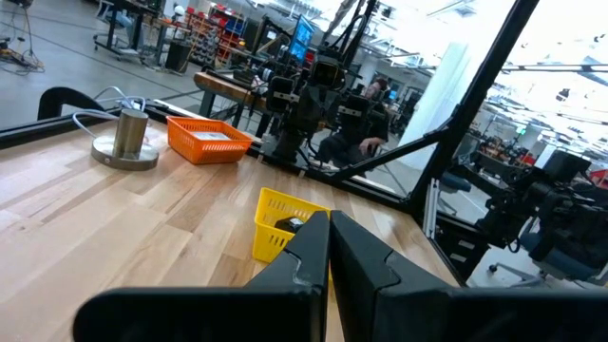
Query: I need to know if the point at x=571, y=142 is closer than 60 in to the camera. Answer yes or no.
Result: no
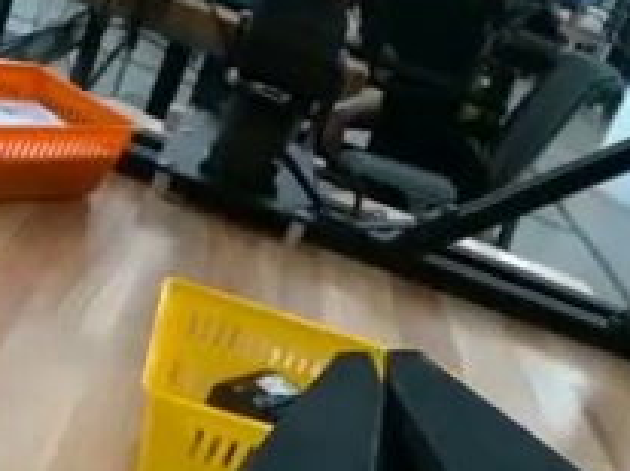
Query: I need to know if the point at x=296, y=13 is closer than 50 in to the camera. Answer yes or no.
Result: yes
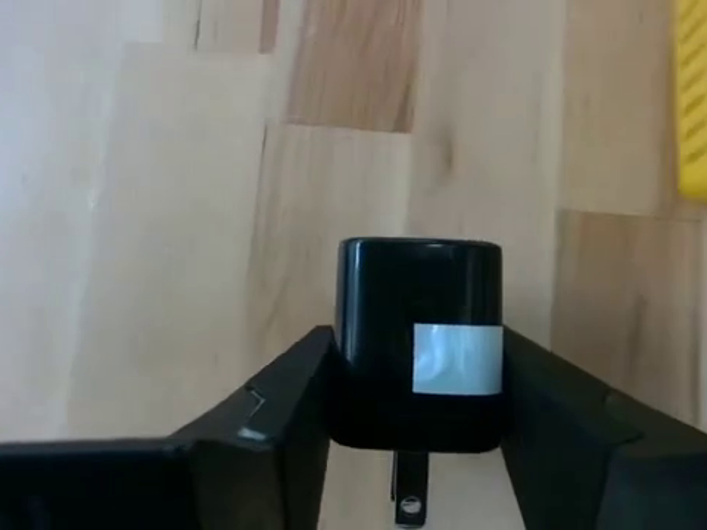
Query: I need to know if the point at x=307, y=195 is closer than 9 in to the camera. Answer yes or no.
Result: yes
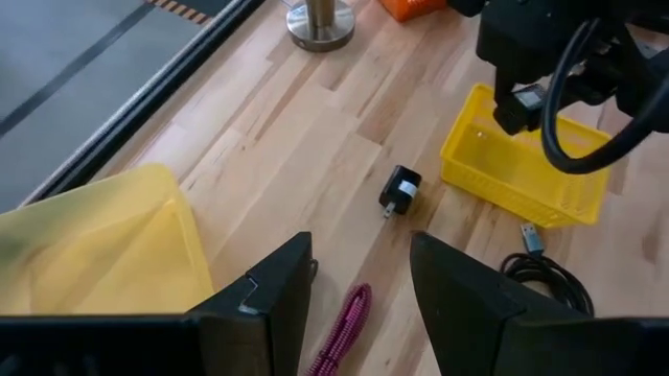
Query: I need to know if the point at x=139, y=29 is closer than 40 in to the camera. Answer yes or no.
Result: no
